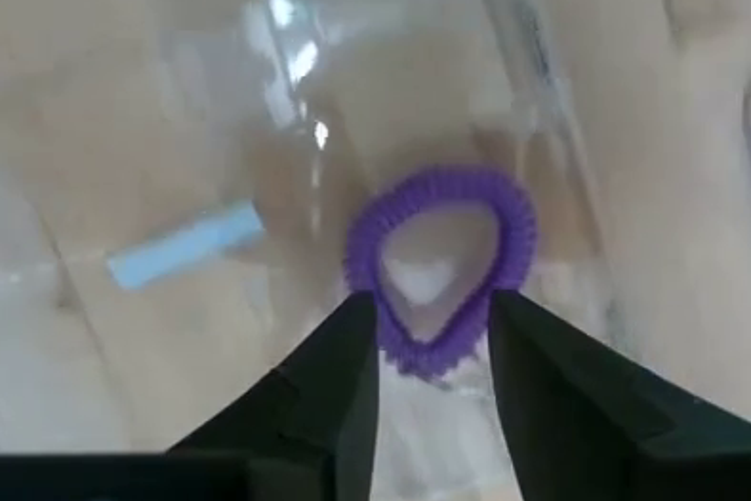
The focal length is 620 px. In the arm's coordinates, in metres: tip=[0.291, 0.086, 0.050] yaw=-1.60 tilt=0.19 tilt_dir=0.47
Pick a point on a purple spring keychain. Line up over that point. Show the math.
Purple spring keychain: pixel (443, 269)
Spot straight below the gripper: (446, 241)
Offset right in the picture ≈ -0.001 m
Offset up in the picture ≈ -0.008 m
Picture right, in the arm's axes = (cos(yaw), sin(yaw)) = (cos(-1.60), sin(-1.60)) = (-0.029, -1.000)
Picture up, in the arm's axes = (-sin(yaw), cos(yaw)) = (1.000, -0.029)
Move = offset right * picture right + offset up * picture up = -0.001 * (-0.029, -1.000) + (-0.008) * (1.000, -0.029) = (-0.008, 0.001) m
Goal = tip + move = (0.291, 0.086) + (-0.008, 0.001) = (0.283, 0.087) m
Distance to move = sqrt((-0.008)^2 + 0.001^2) = 0.008 m
Lined up to begin with (within 0.02 m)? 0.008 < 0.02, so yes
